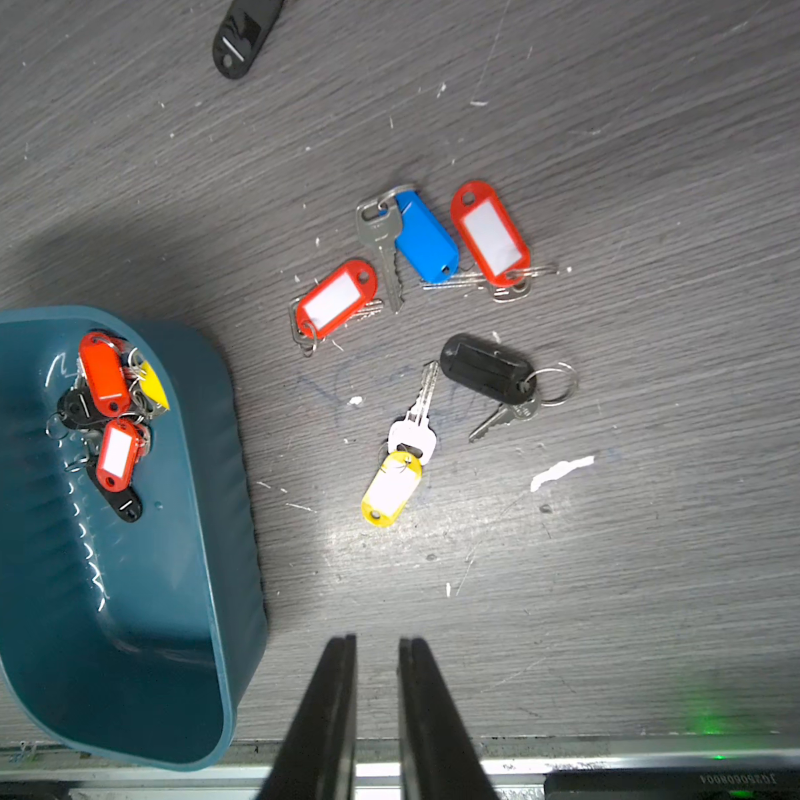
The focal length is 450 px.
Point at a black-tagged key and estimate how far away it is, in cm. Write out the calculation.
Location: (477, 362)
Opposite edges: (442, 348), (535, 388)
Apparent size = √((535 − 442)² + (388 − 348)²) = 101 px
Physical size ≈ 4.9 cm
Depth = focal length × physical size / apparent size = 450 × 4.9 / 101 = 21.8 cm
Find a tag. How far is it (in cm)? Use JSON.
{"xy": [499, 251], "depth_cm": 21.0}
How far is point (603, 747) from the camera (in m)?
0.26
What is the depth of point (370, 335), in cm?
24.0
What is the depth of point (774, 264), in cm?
18.6
